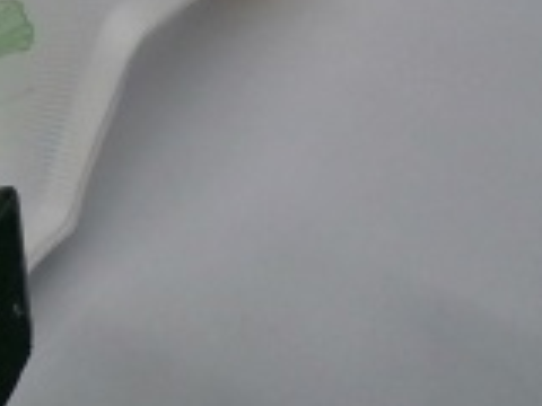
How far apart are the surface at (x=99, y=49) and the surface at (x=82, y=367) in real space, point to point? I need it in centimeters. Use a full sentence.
The surface at (x=99, y=49) and the surface at (x=82, y=367) sit about 6.8 centimeters from each other.
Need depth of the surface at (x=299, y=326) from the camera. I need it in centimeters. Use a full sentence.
From the lens, the surface at (x=299, y=326) is about 15.9 centimeters away.
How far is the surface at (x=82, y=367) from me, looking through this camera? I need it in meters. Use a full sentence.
The surface at (x=82, y=367) is at a depth of 0.147 meters.
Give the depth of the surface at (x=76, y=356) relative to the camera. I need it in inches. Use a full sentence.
The estimated depth of the surface at (x=76, y=356) from the camera is 5.8 inches.
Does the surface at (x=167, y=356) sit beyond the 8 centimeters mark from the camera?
yes
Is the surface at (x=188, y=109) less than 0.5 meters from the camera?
yes
